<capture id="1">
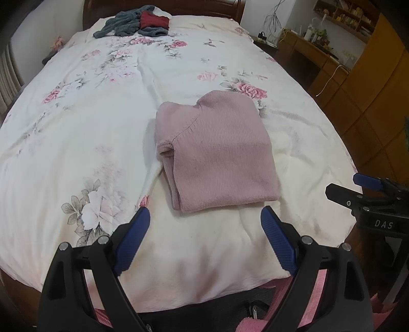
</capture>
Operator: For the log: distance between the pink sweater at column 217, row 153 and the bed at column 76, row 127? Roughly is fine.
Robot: 40 centimeters
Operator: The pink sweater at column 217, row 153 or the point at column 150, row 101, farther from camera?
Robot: The point at column 150, row 101
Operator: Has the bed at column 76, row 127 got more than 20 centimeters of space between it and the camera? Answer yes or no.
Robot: Yes
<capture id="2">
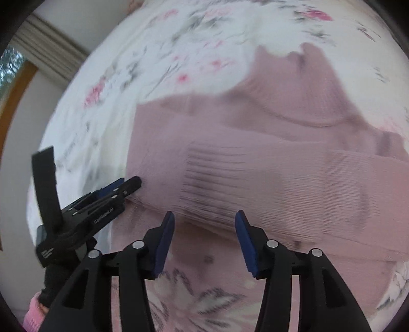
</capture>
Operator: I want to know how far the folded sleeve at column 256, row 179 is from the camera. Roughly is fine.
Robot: 17 centimeters
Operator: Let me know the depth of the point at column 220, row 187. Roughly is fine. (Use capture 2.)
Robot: 18 centimeters
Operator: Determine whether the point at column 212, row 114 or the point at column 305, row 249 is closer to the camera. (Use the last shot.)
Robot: The point at column 305, row 249
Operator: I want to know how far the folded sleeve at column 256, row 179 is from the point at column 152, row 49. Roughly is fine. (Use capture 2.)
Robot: 40 centimeters
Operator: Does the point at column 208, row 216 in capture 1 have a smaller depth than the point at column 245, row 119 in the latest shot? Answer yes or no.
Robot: No
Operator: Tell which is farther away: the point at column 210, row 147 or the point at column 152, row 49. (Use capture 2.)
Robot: The point at column 152, row 49
